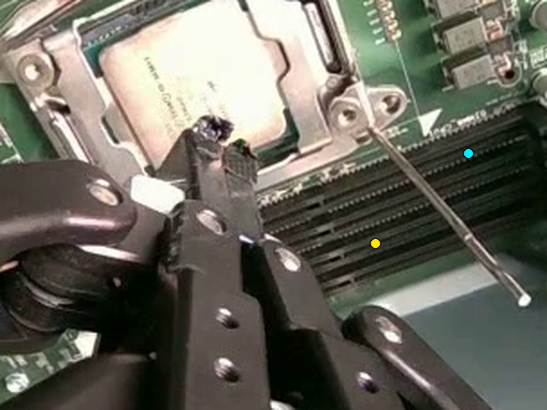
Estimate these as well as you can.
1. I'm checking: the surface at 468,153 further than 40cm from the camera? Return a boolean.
False
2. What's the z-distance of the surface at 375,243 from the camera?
22.6cm.
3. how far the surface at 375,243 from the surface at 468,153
3.8cm.
